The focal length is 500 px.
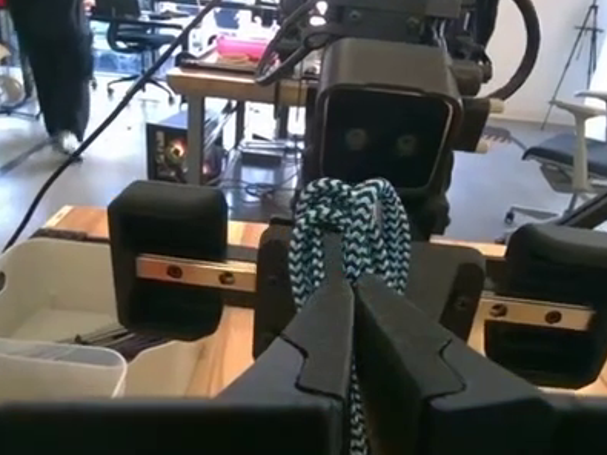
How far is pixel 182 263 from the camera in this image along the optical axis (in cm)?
18.0

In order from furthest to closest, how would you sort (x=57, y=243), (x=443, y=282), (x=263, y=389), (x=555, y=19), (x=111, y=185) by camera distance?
(x=555, y=19), (x=111, y=185), (x=57, y=243), (x=443, y=282), (x=263, y=389)

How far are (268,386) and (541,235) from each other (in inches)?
5.73

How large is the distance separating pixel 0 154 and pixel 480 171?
3.17 metres

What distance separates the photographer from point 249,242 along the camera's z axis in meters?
0.66

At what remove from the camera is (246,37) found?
218.3 centimetres

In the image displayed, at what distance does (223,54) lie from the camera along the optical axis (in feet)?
6.64

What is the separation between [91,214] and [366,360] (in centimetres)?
70.3

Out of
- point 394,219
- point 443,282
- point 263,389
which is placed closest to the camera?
point 263,389

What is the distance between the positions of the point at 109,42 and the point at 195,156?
2.52 metres

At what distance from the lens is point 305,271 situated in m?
0.13

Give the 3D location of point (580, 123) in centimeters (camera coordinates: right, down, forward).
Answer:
(122.0, -45.8, 215.9)

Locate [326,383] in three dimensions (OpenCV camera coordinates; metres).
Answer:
(0.003, 0.019, 0.062)

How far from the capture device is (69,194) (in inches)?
103.05

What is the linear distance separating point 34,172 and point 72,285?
2712 millimetres

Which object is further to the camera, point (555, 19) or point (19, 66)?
point (555, 19)

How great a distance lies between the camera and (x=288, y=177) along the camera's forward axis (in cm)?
287.3

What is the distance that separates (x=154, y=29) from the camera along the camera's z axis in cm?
375.9

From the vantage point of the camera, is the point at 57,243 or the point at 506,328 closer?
the point at 506,328

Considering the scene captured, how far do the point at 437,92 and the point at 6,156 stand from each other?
3407 mm

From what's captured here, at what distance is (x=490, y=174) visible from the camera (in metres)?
3.52

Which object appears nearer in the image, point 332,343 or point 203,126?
point 332,343

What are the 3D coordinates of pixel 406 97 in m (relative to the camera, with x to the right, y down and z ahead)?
(0.036, -0.045, 0.173)
